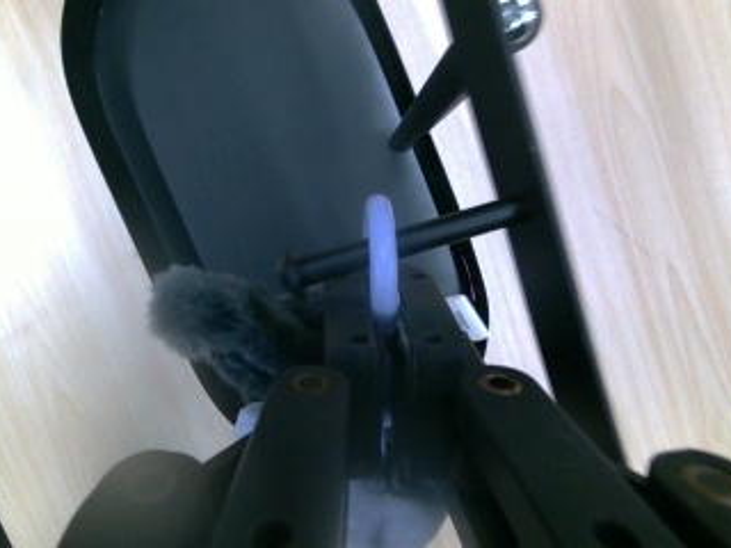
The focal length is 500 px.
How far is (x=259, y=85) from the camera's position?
0.26m

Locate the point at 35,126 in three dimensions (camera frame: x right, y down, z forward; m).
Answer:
(-0.179, -0.080, 0.255)

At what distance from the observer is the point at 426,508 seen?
0.09 metres

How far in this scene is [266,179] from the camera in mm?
263

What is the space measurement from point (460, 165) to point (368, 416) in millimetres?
211

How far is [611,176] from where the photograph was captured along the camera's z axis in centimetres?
27.2

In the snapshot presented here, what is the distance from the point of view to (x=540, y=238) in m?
0.09

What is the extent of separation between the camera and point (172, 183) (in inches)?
10.32

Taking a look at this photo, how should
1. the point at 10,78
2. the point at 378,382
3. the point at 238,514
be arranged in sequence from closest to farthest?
the point at 238,514
the point at 378,382
the point at 10,78

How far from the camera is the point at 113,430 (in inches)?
11.19

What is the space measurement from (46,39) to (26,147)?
0.189ft

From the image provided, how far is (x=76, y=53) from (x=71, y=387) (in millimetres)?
185

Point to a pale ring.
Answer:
(378, 254)

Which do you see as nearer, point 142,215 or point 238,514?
point 238,514

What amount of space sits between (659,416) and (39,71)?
0.39 m

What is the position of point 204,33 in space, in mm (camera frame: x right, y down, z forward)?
(-84, -126, 252)

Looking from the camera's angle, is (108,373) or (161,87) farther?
(108,373)

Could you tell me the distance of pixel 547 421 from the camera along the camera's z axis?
0.06 metres
